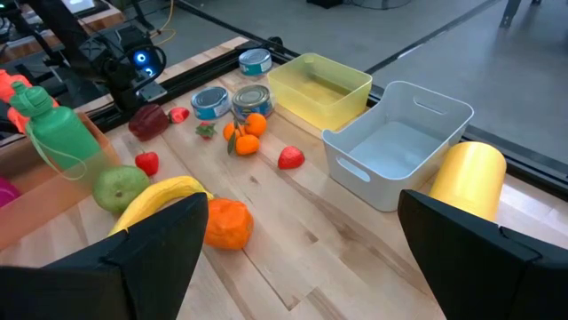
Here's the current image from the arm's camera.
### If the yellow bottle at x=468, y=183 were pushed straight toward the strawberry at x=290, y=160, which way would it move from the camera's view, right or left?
Left

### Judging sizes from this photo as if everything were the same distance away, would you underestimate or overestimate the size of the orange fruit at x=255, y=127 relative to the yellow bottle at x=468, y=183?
Underestimate

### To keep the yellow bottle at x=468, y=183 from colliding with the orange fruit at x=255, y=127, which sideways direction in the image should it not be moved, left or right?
Left

